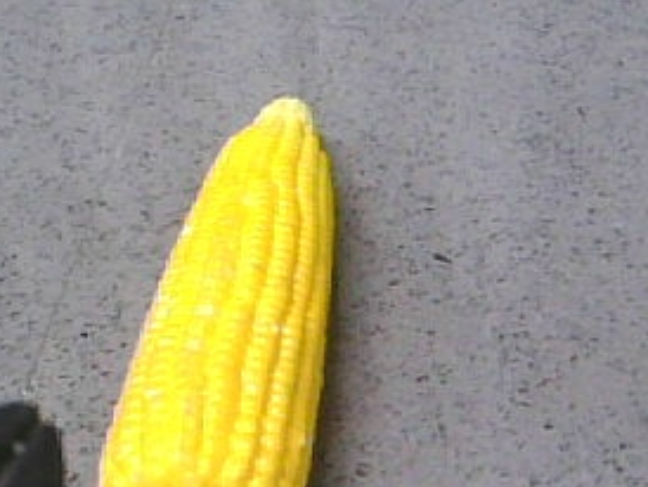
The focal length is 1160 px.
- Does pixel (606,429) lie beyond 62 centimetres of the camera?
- no
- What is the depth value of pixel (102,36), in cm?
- 49.6 centimetres
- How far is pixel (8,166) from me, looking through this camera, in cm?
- 43.3 centimetres
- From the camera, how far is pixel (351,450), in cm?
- 33.2 centimetres
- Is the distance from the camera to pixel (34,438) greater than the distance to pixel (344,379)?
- no
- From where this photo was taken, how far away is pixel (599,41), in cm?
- 47.8 centimetres
